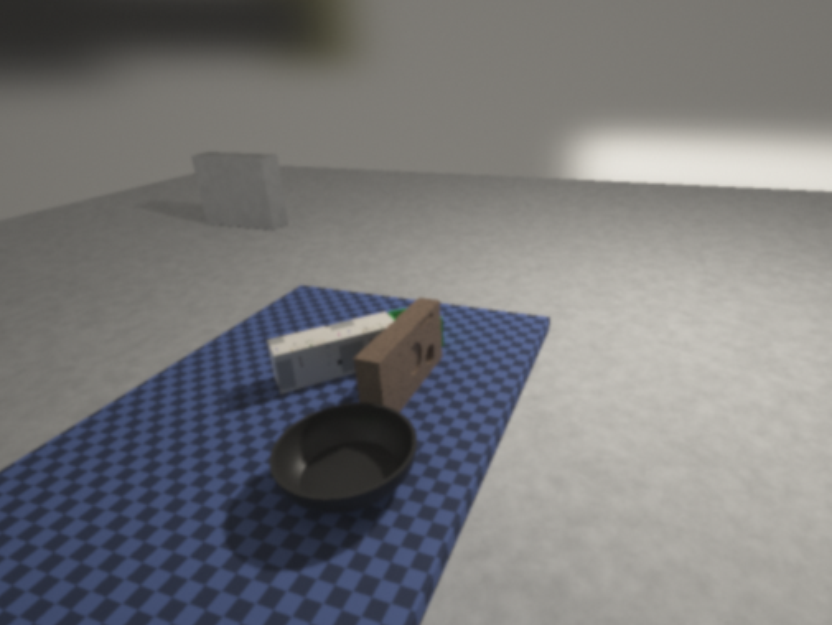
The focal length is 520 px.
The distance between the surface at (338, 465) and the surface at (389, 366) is 14 cm.
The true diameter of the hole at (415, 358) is 5 cm.
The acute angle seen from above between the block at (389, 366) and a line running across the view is 65 degrees.
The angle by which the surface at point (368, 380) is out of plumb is 0 degrees.
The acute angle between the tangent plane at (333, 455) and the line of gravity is 89 degrees.
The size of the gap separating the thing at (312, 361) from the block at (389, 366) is 3 cm.
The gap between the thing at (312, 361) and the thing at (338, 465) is 14 cm.
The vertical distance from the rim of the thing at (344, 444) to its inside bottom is 4 cm.
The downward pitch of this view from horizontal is 25 degrees.
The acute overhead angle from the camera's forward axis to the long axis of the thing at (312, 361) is 68 degrees.
